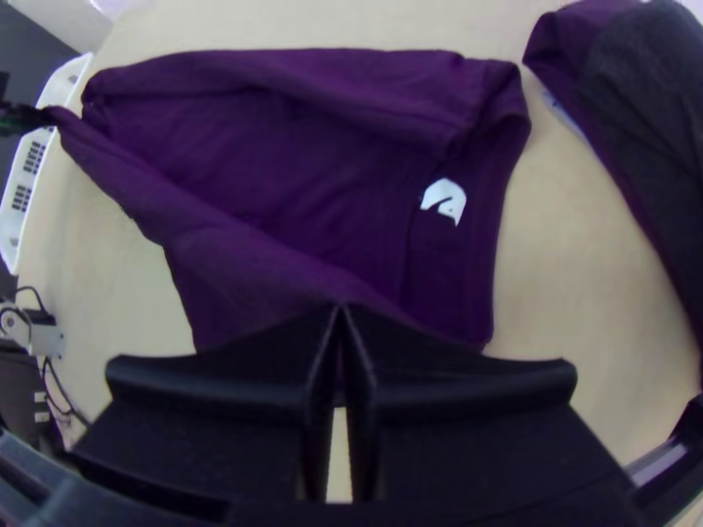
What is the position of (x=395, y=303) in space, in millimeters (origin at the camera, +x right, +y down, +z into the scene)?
(33, 29, 246)

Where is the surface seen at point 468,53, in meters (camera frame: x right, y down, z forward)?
(0.111, -0.192, 0.254)

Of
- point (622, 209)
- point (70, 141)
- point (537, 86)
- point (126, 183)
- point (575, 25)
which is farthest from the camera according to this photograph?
point (70, 141)

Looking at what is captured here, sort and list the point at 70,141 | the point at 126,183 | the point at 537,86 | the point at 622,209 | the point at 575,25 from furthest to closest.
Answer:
the point at 70,141 > the point at 126,183 > the point at 537,86 > the point at 622,209 > the point at 575,25

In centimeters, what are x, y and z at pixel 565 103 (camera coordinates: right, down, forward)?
(17.2, -12.0, 20.4)

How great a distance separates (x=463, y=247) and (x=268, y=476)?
0.744 ft

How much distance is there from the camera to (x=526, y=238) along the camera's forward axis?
0.226 metres

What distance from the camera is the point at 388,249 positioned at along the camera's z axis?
25.3cm

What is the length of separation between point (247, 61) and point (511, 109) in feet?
0.805

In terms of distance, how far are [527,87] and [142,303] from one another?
1.464 ft

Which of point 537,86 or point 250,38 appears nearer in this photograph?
point 537,86

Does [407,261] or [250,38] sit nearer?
[407,261]

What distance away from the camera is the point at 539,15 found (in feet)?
0.770

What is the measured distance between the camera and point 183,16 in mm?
389

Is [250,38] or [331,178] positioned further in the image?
[250,38]

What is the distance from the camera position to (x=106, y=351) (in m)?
0.335

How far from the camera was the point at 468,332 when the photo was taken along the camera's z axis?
228 millimetres

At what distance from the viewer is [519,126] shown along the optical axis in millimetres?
224

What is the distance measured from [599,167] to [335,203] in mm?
226

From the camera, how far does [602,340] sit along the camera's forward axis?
199mm

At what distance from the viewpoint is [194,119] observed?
0.329 metres

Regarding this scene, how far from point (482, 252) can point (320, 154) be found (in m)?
0.157

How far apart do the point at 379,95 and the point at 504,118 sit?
100 millimetres
